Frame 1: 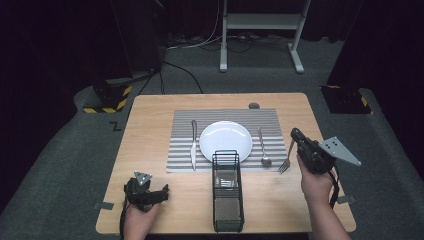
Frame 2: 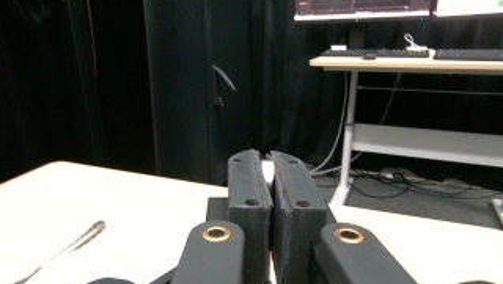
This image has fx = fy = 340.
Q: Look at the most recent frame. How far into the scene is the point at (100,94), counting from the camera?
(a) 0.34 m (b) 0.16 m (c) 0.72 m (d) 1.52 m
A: d
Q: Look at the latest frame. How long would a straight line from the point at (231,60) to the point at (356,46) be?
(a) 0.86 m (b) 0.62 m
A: b
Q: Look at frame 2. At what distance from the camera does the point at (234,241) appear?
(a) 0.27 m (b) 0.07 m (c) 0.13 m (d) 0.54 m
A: b
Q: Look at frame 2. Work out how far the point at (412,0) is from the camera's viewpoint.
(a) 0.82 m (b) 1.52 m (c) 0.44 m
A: b
